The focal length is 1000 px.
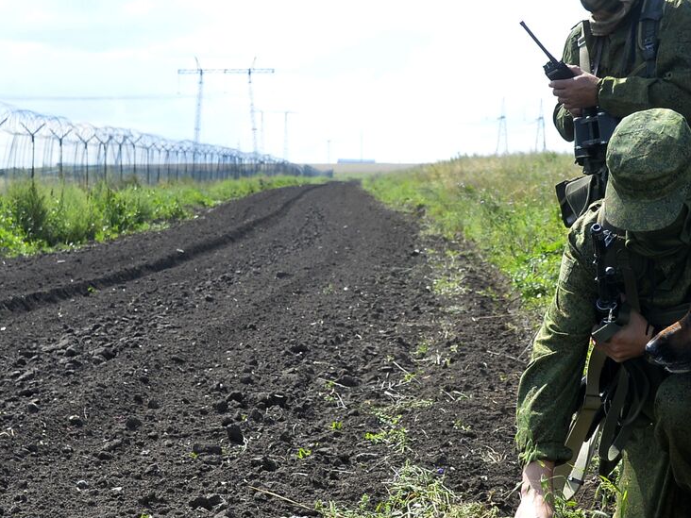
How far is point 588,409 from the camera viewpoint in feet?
11.0

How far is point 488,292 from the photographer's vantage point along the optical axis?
862 centimetres

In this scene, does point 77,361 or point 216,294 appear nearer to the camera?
point 77,361

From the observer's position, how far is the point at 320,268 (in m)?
11.7

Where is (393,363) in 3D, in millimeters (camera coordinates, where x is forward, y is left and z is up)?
(6295, -304, -665)

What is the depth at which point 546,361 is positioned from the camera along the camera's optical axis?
3.18 meters

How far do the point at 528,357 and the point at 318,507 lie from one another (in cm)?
255

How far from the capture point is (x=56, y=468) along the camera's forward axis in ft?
15.2

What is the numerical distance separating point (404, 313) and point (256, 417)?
10.3ft

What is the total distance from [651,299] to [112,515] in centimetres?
227

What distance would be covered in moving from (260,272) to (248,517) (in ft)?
25.5

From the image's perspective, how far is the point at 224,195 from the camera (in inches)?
1343

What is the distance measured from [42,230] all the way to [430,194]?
473 inches

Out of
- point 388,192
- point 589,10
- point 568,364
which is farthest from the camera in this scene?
point 388,192

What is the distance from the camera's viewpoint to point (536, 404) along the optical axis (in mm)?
3094

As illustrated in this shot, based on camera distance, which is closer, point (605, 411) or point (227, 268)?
point (605, 411)

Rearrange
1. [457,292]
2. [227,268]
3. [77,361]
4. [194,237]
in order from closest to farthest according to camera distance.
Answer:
[77,361] → [457,292] → [227,268] → [194,237]

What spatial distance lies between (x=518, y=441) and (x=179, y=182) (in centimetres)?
3326

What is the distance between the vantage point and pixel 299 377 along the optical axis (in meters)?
6.04

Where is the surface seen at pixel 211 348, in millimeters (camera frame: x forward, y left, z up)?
(7113, 939, -636)

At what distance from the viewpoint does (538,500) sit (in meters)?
2.86

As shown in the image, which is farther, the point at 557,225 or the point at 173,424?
the point at 557,225

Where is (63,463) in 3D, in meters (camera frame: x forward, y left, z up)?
(4.71, 1.30, -0.95)
